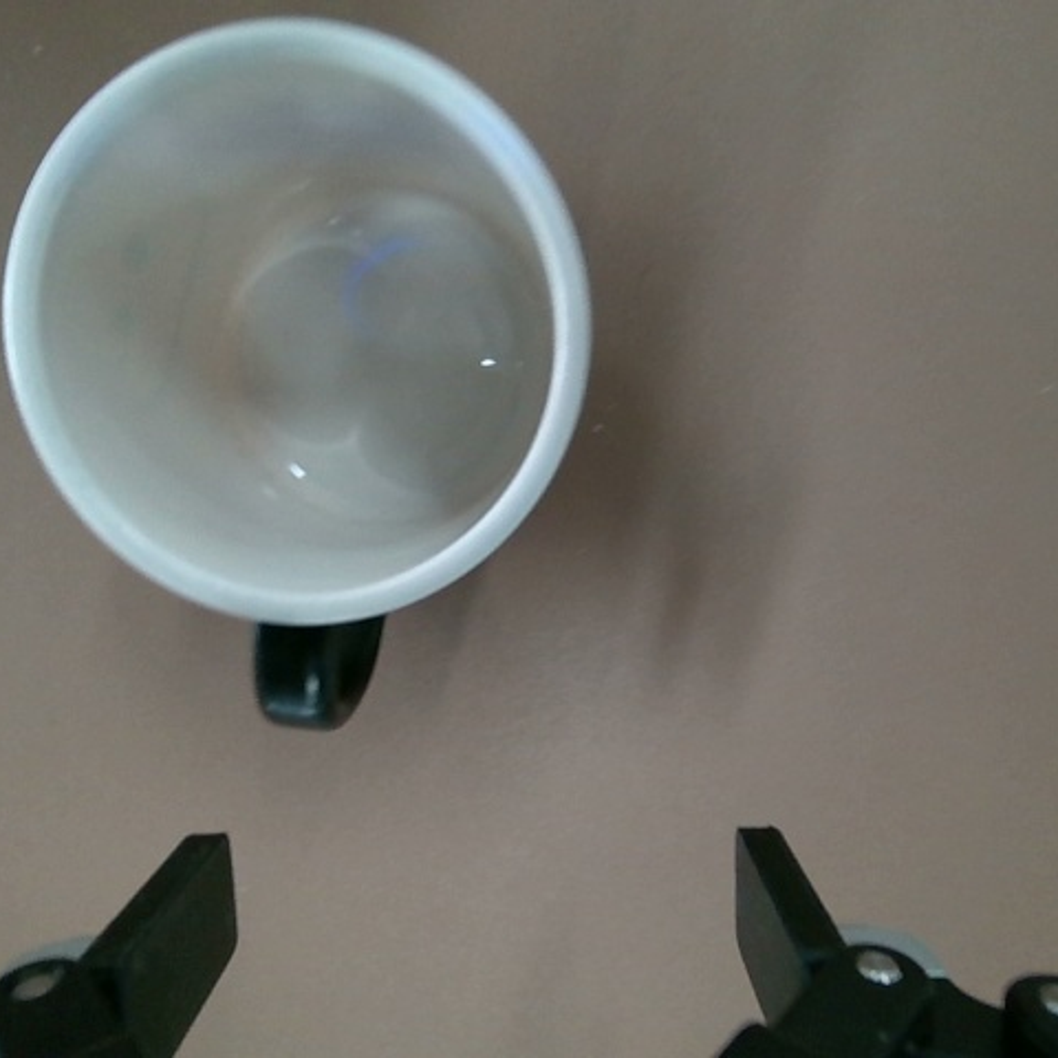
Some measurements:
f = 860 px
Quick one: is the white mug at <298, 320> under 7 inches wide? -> yes
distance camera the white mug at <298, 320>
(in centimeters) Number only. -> 21.3
